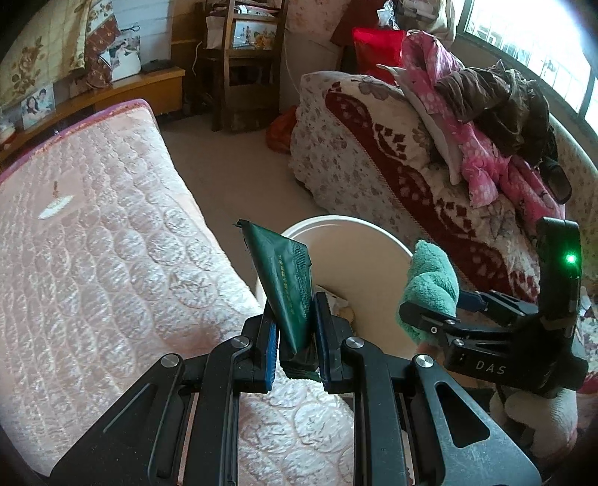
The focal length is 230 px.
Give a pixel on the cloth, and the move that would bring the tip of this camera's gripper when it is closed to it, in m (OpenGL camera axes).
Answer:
[432, 277], offset (0.120, 0.006, -0.044)

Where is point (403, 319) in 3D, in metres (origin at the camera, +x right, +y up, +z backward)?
(0.086, -0.060, -0.162)

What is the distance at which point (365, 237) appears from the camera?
0.373 metres

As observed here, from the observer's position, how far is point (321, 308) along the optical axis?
0.099 meters

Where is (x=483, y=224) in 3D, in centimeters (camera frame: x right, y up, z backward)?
(43.1, 4.5, -39.5)

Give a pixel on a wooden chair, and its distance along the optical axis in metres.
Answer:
(247, 56), 0.938 metres

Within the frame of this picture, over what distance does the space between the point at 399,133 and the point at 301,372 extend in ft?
1.901

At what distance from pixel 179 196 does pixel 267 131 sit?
106.1 centimetres

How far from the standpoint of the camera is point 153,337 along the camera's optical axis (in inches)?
5.14

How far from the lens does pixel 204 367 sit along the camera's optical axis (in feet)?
0.219

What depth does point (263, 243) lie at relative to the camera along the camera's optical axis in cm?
9.6

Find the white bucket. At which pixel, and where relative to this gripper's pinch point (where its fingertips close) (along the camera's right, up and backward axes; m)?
[378,239], offset (0.138, 0.042, -0.237)

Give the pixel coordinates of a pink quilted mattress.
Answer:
[93, 243]

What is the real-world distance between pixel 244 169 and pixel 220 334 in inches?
37.71

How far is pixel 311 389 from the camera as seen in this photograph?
13.2cm

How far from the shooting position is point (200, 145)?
1082mm

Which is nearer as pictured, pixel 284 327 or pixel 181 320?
pixel 284 327

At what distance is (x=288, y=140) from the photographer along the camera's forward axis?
1.060 m

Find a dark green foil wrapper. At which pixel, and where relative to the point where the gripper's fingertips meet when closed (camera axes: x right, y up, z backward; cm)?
(286, 277), offset (-0.4, 2.0, 3.1)

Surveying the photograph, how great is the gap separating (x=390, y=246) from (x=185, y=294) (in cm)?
31.6

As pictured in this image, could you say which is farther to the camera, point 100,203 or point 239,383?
point 100,203

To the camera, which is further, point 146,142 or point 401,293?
point 401,293
